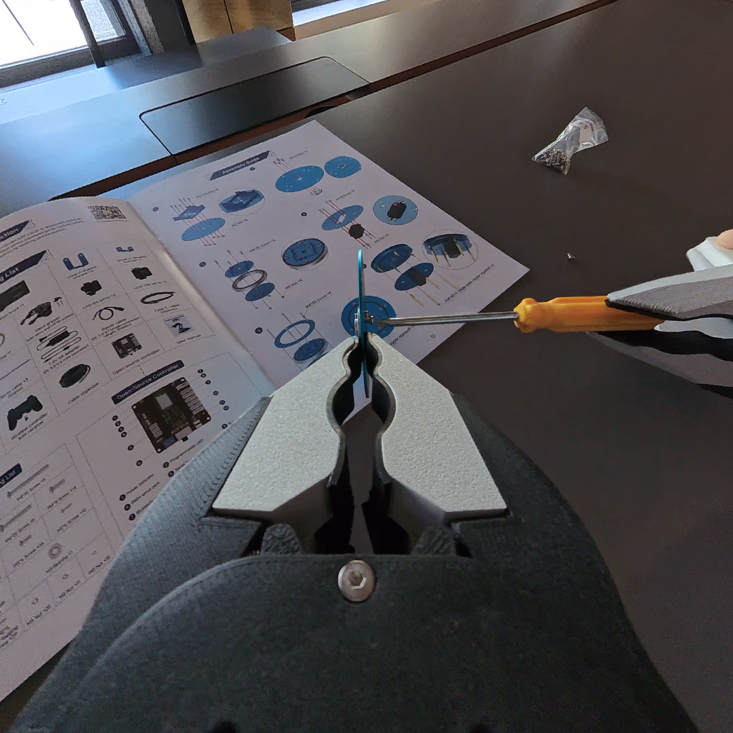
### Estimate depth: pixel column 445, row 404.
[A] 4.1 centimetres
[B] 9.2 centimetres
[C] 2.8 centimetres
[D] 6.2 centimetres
B

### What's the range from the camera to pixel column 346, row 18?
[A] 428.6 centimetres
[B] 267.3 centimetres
B

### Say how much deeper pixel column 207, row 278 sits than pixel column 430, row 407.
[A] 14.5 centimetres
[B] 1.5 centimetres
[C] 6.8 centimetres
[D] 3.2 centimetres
A

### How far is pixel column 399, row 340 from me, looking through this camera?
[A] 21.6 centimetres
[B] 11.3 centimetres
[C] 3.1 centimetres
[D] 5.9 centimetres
A

